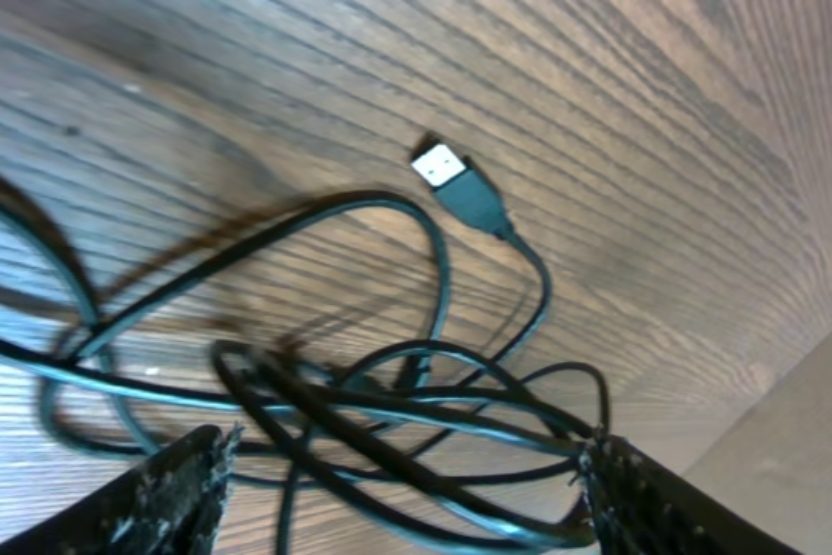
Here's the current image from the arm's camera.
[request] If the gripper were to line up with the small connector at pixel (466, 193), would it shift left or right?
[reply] I'd say right.
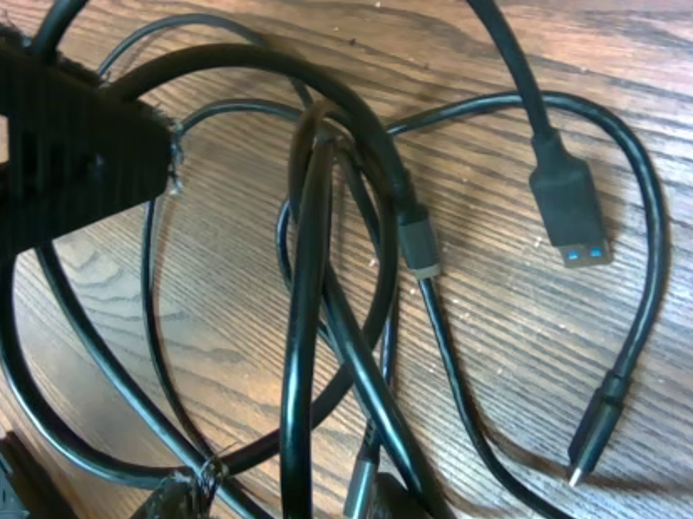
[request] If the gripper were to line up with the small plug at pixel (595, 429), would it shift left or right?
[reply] I'd say right.
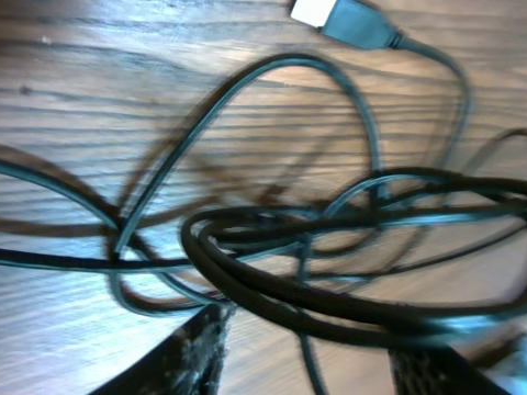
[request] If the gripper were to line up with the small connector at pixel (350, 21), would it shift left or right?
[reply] I'd say right.
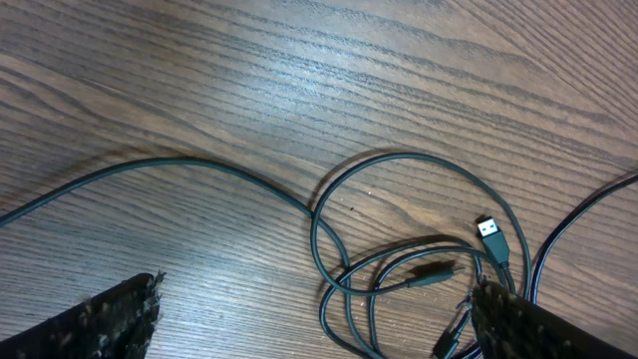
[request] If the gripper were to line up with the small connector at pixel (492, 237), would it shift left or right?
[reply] I'd say right.
